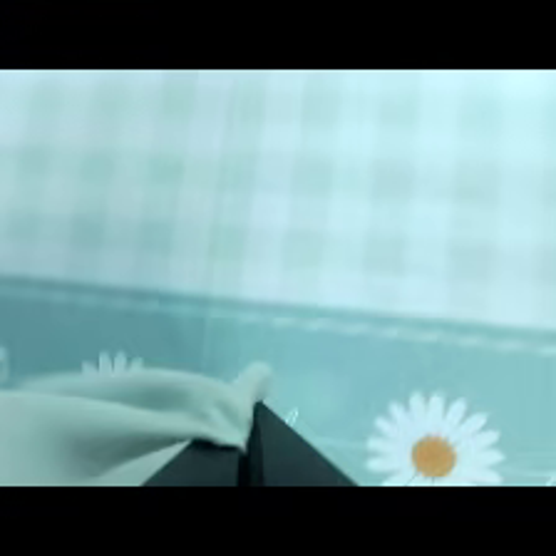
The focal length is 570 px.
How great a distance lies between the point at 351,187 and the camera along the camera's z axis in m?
0.575

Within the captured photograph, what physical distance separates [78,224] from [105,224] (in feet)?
0.105

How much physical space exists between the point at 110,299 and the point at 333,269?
0.238m

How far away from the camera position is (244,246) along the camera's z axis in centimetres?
58.9

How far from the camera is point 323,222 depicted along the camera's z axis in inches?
22.67

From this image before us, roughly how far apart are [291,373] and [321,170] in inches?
8.27

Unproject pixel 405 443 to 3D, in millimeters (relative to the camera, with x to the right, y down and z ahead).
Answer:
(155, 127, 537)

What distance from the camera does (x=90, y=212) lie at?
0.625 meters

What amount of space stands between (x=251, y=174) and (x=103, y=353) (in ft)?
0.807

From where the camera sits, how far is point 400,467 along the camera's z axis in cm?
53.7

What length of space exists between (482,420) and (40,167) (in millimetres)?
532

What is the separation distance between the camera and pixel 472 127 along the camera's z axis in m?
0.561

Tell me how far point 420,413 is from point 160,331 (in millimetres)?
271

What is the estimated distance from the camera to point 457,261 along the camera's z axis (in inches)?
21.52

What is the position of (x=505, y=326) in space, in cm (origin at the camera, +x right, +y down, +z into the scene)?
(24.7, 1.6, 53.4)

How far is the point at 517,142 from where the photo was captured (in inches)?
21.67

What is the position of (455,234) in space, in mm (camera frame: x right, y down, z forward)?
(207, -72, 550)

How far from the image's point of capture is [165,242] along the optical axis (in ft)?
1.988
